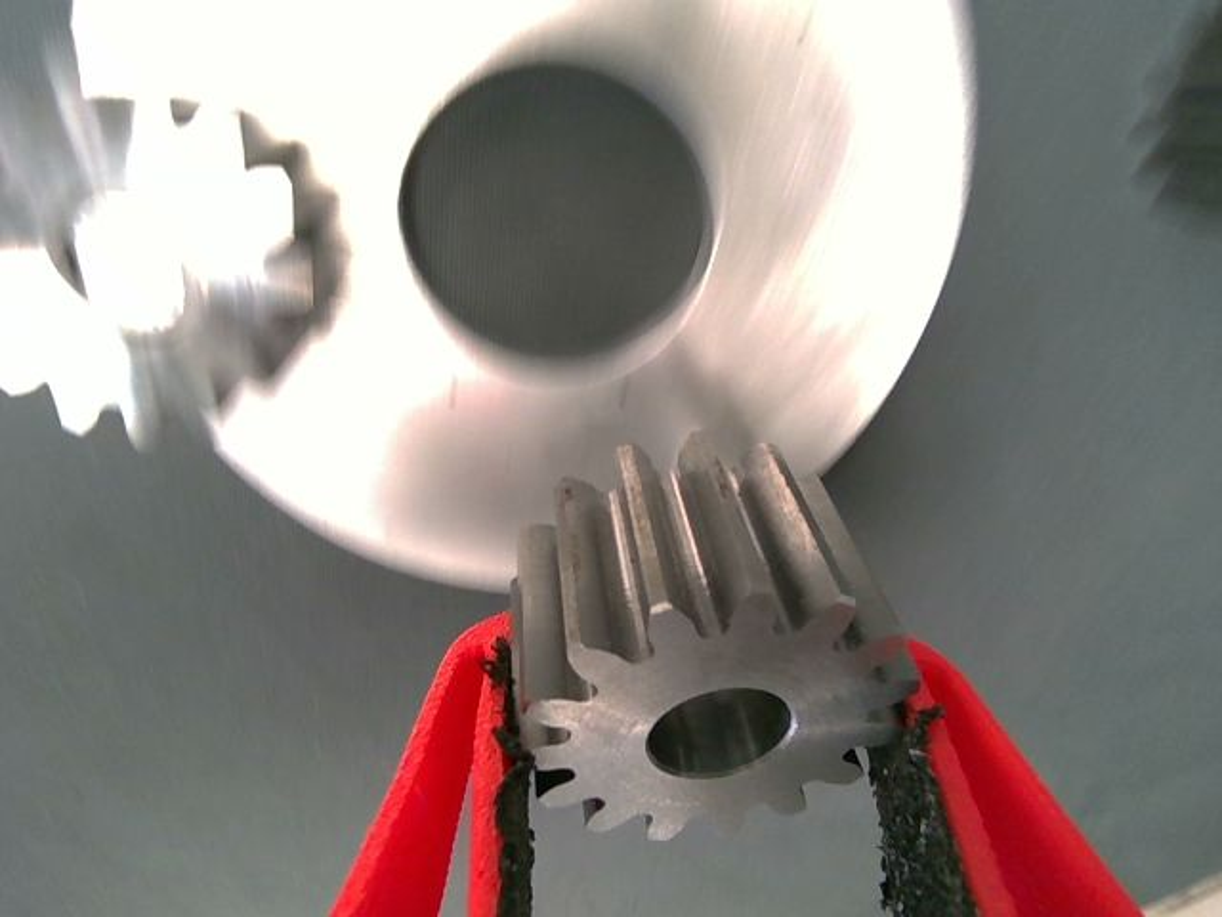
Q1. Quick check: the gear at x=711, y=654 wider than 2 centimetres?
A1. yes

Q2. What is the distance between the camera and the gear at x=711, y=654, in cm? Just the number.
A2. 7.0

